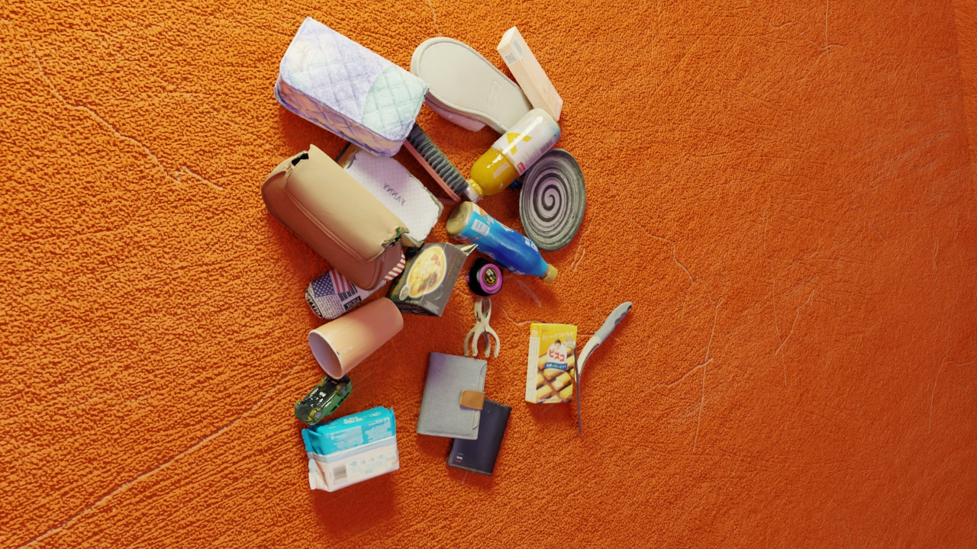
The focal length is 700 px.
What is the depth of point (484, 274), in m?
1.132
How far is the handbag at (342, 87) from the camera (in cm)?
96.6
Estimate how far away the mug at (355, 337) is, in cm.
101.0
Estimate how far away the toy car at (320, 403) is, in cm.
99.4
